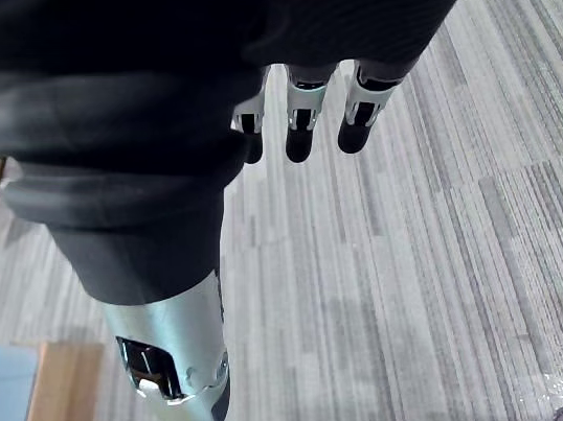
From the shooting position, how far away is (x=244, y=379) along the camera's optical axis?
0.729 meters

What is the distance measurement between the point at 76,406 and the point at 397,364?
1.036 m

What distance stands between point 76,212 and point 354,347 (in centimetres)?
65.5

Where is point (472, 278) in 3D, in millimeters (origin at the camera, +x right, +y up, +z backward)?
(320, -116, -566)

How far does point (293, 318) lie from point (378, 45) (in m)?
0.695

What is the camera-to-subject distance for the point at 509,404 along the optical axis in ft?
1.596

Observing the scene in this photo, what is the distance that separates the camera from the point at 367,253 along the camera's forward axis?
671 millimetres

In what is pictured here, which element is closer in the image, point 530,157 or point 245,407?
point 530,157

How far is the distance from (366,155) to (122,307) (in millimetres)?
738

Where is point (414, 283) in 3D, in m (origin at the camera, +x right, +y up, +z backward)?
(0.244, -0.136, -0.608)

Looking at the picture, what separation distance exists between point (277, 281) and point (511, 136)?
536 millimetres

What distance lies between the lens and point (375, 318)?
0.620m

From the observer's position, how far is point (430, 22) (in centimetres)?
7.4

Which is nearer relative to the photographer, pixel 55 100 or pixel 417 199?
pixel 55 100

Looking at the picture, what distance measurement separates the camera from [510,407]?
485 millimetres

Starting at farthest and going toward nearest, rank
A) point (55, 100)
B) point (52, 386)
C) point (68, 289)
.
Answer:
point (68, 289), point (52, 386), point (55, 100)

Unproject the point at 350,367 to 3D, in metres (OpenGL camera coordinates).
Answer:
(0.131, -0.303, -0.614)

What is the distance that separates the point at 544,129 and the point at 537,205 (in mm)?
138

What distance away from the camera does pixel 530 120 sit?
2.002 ft

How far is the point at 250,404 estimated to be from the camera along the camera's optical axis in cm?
69.9

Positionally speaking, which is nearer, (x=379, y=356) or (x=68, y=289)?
(x=379, y=356)

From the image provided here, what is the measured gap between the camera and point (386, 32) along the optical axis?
0.072 meters

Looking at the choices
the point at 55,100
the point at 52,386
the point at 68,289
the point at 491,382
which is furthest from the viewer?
the point at 68,289
